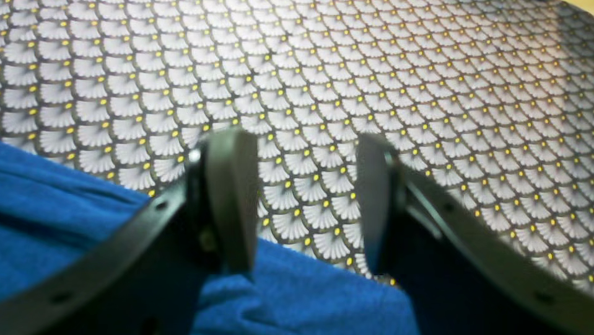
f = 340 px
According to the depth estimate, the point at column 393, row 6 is 467 mm from the camera.
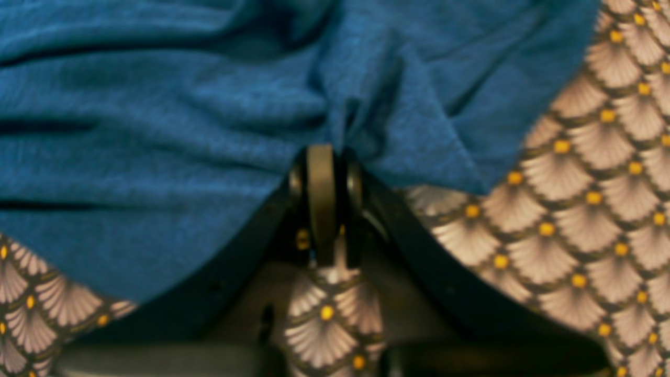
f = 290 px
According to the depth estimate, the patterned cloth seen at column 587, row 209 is 136 mm from the camera.
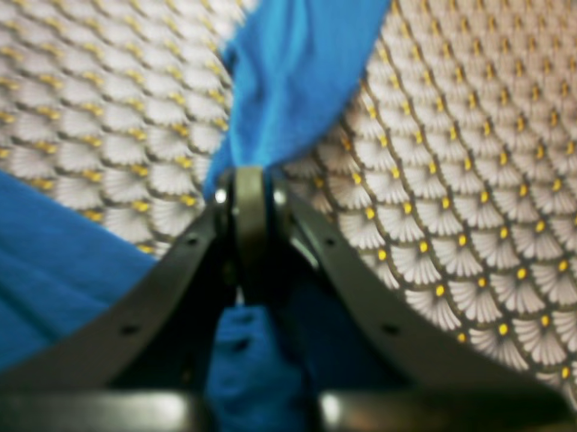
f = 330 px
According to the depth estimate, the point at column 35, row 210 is 174 mm from the camera.
